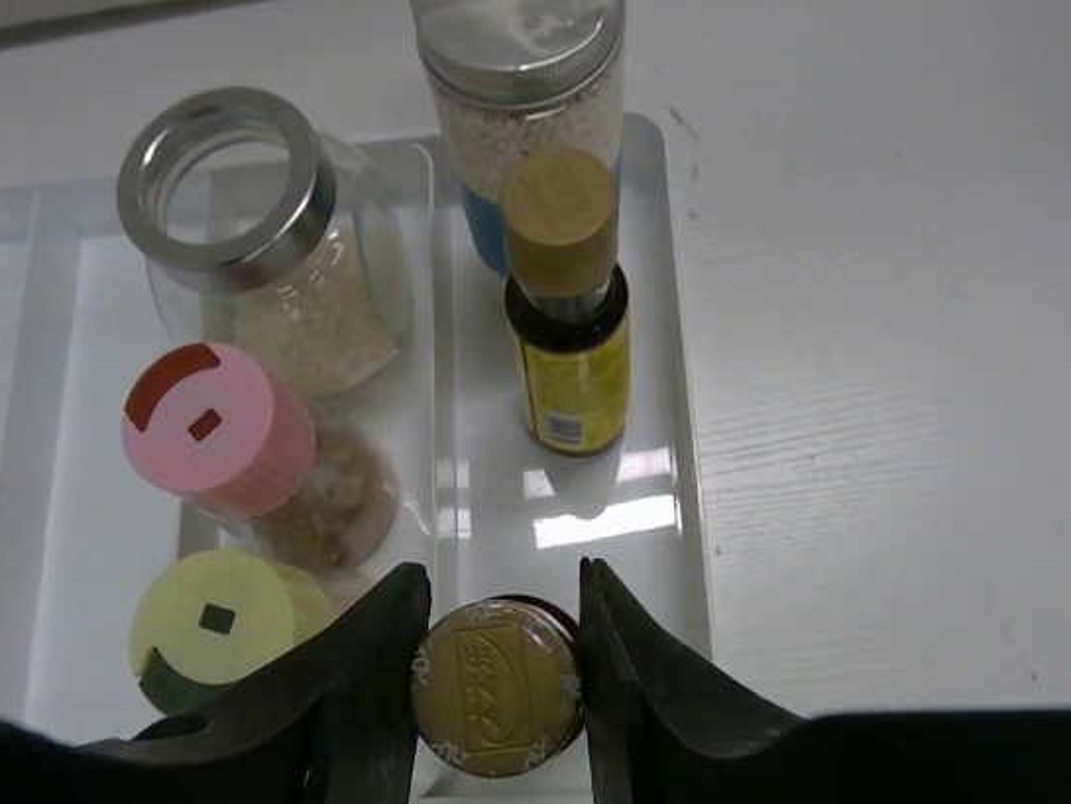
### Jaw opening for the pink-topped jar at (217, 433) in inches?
1.8

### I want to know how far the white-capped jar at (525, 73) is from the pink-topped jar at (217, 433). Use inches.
5.0

